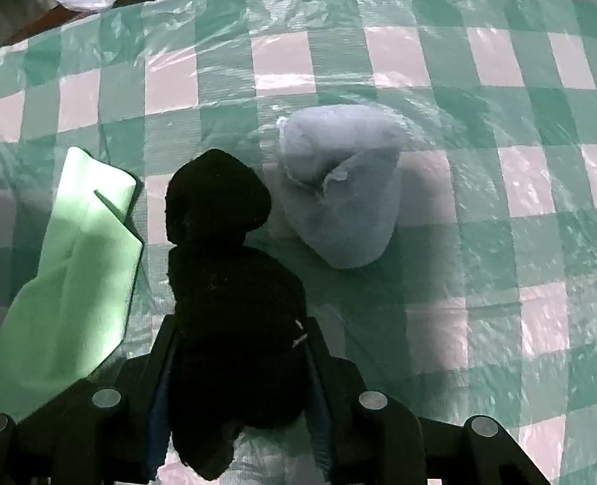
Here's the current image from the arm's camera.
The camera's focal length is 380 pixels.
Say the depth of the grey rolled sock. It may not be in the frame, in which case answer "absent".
Close to 0.130 metres.
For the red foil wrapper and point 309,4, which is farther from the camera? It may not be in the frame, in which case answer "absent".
absent
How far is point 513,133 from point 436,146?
It comes to 0.047 metres.
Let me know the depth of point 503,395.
I'd say 0.151 metres.
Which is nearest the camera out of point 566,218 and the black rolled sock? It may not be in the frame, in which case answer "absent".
Going with the black rolled sock.
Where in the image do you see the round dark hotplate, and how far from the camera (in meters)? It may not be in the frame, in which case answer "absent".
absent
